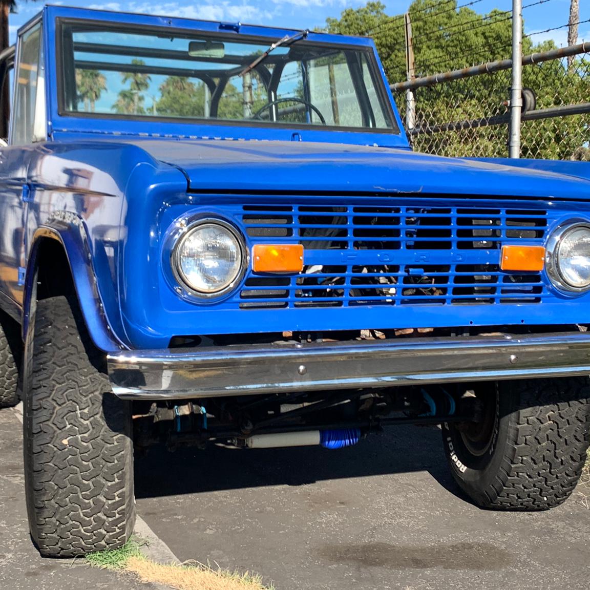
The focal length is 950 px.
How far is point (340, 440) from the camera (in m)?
3.629
